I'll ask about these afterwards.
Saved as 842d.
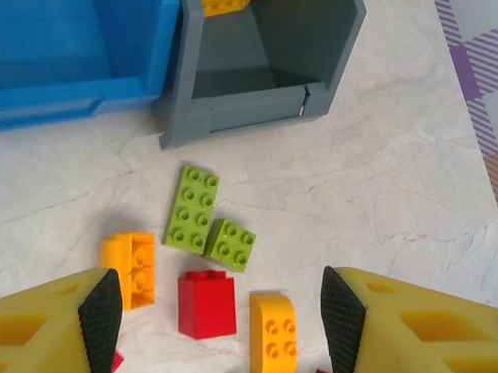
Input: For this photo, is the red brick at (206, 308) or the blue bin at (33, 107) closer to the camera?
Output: the blue bin
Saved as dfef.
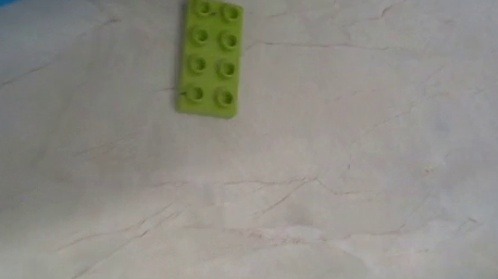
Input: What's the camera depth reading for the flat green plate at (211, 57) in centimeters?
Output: ~23 cm
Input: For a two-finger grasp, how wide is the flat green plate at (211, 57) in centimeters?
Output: ~3 cm
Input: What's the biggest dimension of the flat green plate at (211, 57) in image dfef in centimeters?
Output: ~7 cm
